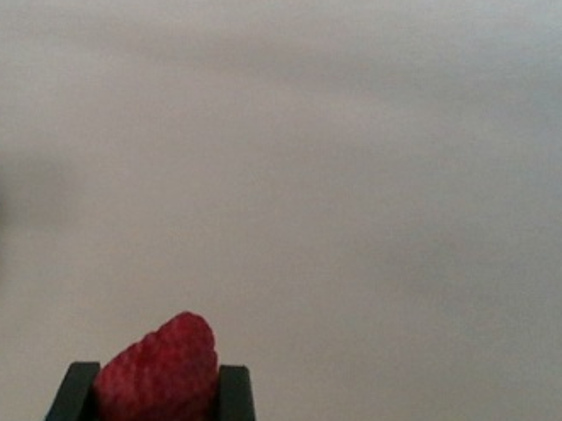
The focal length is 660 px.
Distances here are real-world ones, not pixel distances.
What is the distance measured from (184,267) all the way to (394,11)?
0.500ft

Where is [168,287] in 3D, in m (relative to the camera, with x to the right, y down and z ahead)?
(-0.056, 0.038, 0.323)

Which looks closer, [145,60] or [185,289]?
[145,60]

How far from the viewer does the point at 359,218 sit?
320mm

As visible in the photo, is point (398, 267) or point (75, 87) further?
point (398, 267)

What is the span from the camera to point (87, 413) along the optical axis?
0.14 m

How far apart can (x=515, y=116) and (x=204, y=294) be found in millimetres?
167

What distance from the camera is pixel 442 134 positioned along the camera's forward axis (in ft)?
1.01

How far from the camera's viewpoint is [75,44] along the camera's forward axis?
0.28 meters

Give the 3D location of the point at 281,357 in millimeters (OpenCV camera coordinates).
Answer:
(-1, 75, 343)

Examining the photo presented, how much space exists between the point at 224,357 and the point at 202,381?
201 mm

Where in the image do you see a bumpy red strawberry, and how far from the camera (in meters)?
(157, 398), 0.136 meters

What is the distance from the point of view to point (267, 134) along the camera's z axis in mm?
301

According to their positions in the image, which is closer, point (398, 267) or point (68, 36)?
point (68, 36)

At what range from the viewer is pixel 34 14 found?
0.27 metres

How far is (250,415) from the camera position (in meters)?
0.14

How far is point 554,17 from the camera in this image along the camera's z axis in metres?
0.29
